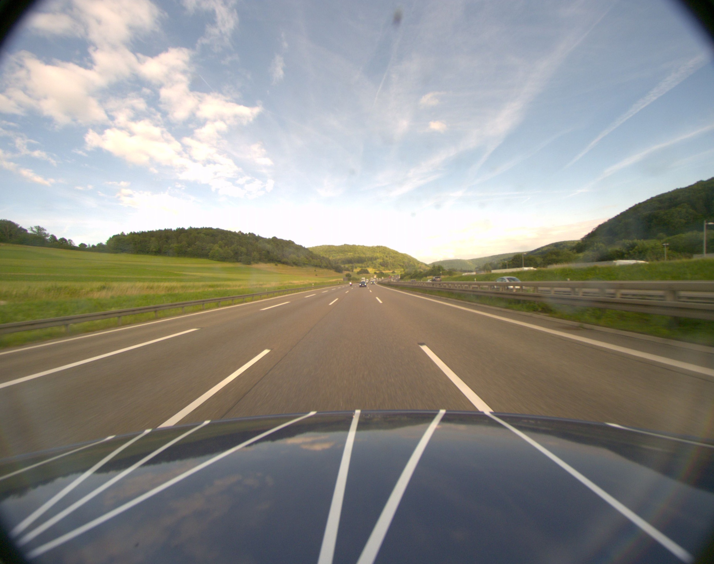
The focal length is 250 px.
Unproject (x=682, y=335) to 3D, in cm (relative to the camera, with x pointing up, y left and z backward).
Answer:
(-108, -700, -542)

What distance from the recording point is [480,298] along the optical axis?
14.6 meters

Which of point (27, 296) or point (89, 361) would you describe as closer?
point (89, 361)

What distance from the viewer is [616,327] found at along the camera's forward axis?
6926mm

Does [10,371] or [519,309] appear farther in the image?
[519,309]

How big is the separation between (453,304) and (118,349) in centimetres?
1534

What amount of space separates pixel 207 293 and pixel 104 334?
64.8 ft

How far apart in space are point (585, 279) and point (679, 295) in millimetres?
32921

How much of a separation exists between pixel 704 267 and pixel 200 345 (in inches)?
1430

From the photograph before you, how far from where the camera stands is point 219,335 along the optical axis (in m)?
8.44

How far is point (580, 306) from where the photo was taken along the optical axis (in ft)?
24.8

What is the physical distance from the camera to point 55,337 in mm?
9105

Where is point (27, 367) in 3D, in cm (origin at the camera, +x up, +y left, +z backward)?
(-191, 761, -576)

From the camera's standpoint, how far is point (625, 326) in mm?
6881

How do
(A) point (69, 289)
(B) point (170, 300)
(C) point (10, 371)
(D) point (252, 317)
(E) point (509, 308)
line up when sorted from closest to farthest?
(C) point (10, 371)
(E) point (509, 308)
(D) point (252, 317)
(B) point (170, 300)
(A) point (69, 289)

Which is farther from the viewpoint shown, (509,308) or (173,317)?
(173,317)

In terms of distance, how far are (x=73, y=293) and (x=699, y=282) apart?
55.3 meters

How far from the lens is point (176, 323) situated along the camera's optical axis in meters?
11.8

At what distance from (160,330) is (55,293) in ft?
91.4

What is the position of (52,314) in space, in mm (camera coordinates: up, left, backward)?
(-1646, 16711, -13679)

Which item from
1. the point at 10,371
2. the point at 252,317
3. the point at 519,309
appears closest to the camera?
the point at 10,371

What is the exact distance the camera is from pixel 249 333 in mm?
8657

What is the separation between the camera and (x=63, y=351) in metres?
7.27
